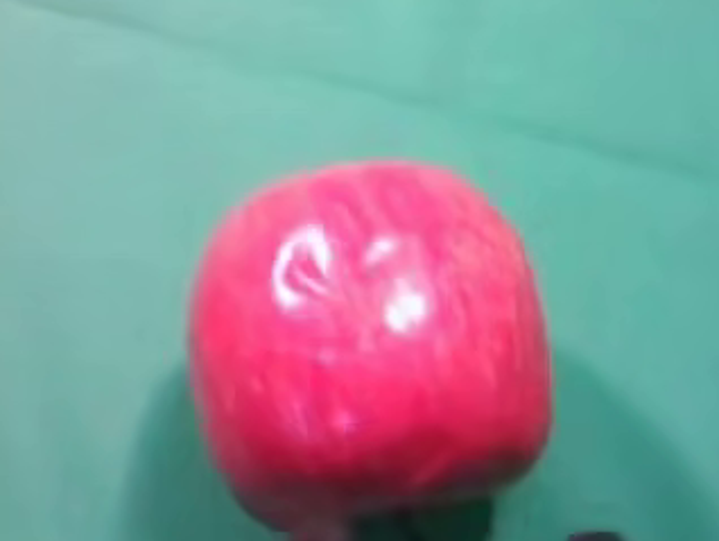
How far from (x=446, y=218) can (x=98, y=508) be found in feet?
0.348

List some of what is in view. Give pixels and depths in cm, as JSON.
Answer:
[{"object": "apple", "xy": [367, 336], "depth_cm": 21.9}]

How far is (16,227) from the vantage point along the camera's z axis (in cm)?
30.9

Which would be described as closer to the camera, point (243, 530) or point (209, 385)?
point (209, 385)

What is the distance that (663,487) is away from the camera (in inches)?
11.51

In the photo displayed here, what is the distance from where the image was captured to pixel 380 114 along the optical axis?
1.057 ft

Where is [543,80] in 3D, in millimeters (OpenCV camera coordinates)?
(44, -45, 327)

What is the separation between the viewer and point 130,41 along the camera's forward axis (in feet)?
1.070

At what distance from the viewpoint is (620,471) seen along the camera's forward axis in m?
0.293

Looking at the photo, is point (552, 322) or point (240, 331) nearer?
point (240, 331)

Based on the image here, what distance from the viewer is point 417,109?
32.3cm

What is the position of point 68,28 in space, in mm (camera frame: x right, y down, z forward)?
(-67, -56, 327)

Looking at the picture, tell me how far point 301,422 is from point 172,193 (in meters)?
0.108

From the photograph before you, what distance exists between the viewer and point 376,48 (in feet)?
1.078

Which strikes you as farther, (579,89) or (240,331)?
(579,89)

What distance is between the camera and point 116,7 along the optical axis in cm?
33.0

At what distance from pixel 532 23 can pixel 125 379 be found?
12.8 cm

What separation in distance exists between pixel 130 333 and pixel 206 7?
82 mm
